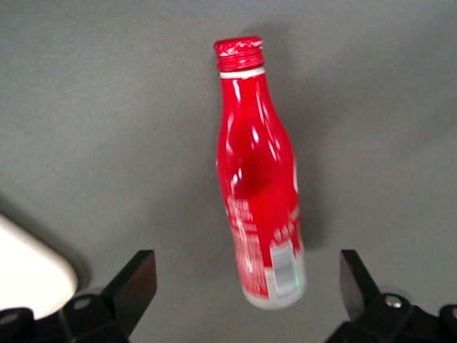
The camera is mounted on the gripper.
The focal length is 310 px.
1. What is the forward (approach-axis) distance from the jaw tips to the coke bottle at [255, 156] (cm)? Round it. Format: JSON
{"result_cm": 3}
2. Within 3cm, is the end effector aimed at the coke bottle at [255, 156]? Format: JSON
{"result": false}
